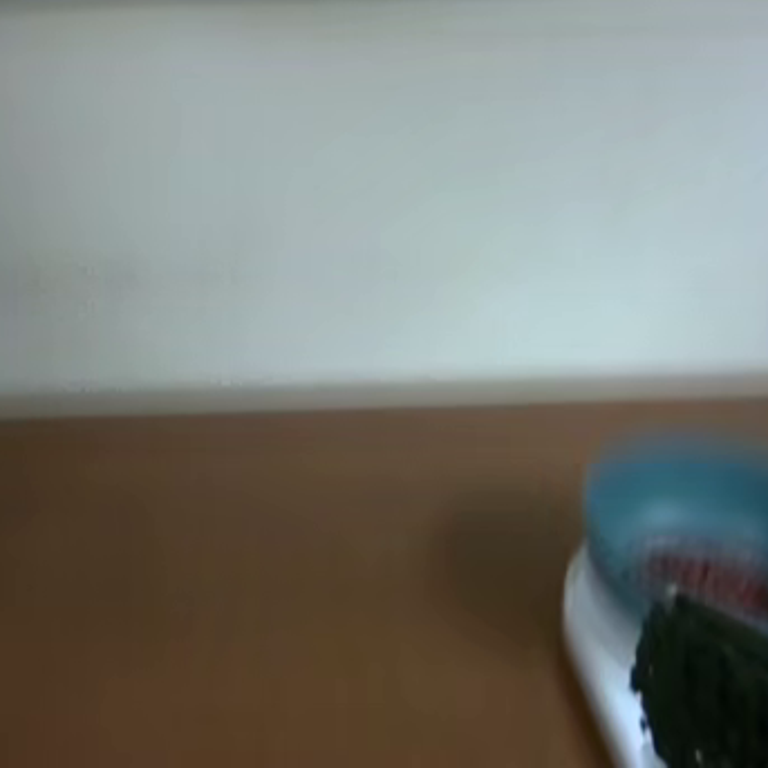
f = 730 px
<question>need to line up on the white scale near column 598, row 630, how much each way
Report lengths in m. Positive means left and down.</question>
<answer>[-0.177, 0.272]</answer>
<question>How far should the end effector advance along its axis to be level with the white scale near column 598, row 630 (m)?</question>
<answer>0.260</answer>
